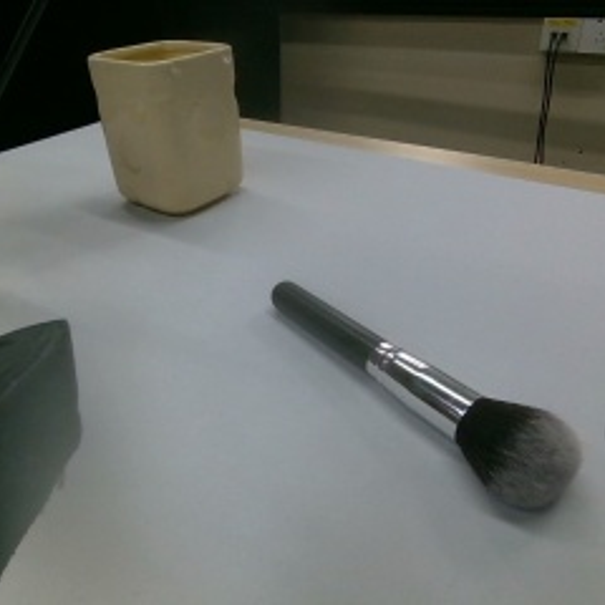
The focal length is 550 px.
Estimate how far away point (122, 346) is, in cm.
27.7
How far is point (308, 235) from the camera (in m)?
0.370
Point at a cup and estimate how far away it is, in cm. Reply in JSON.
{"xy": [160, 81], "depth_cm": 35.2}
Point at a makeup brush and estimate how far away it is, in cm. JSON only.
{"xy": [518, 442], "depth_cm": 17.9}
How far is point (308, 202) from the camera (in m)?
0.416
